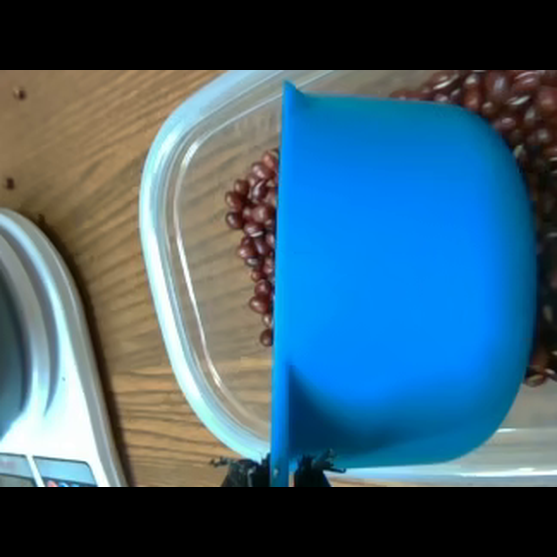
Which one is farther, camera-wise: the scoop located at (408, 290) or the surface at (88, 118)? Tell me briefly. The surface at (88, 118), by depth.
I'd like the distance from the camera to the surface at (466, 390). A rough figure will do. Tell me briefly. The depth is 10 centimeters.
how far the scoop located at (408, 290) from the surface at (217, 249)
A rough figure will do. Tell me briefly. ~11 centimeters
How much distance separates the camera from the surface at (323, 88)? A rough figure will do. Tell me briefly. Estimated at 16 centimeters.
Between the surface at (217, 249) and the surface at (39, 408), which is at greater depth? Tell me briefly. The farther one is the surface at (39, 408).
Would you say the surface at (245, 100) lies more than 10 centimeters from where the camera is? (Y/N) Y.
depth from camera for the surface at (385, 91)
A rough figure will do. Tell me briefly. 16 centimeters from the camera.
